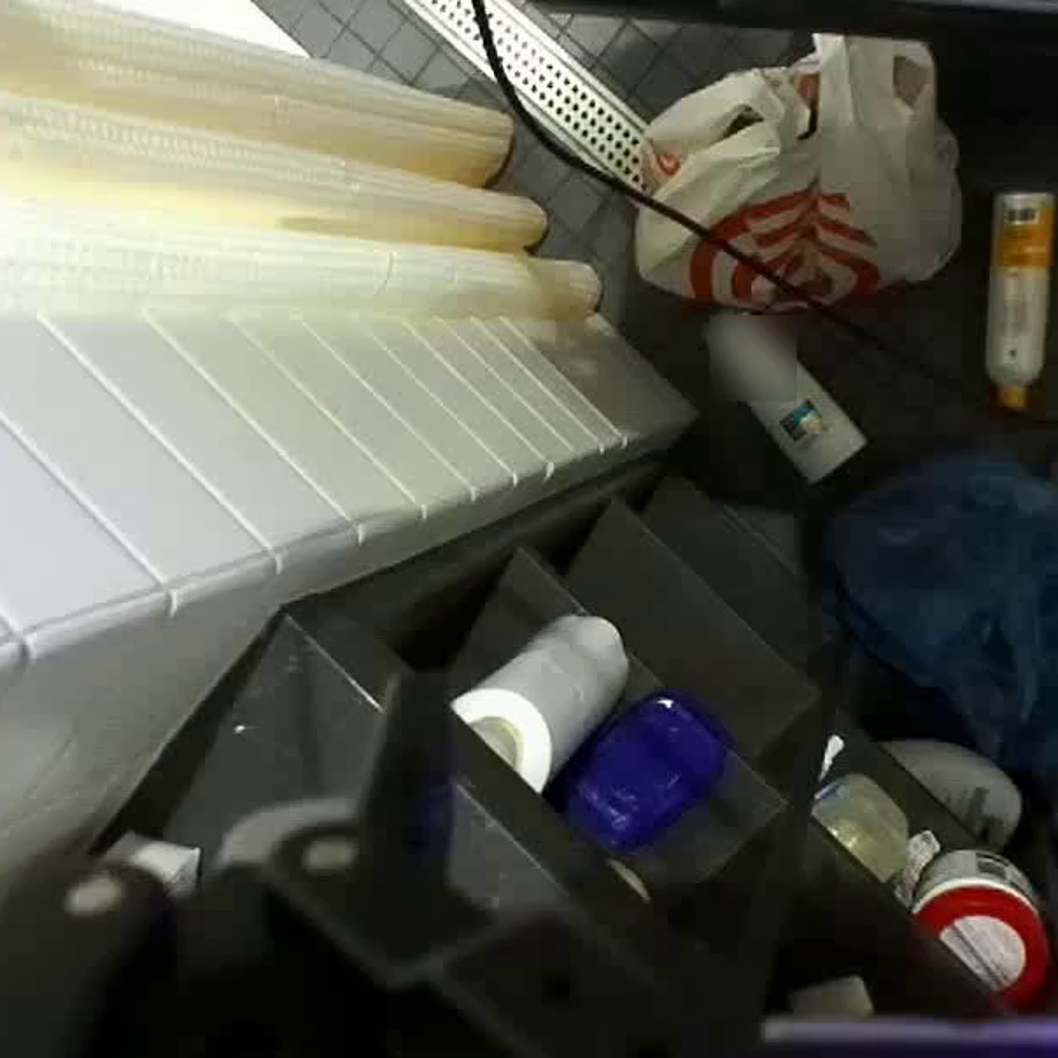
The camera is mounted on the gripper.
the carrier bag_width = 26.7 centimetres
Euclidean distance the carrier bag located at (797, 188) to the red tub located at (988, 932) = 64.4 centimetres
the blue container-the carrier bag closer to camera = the blue container
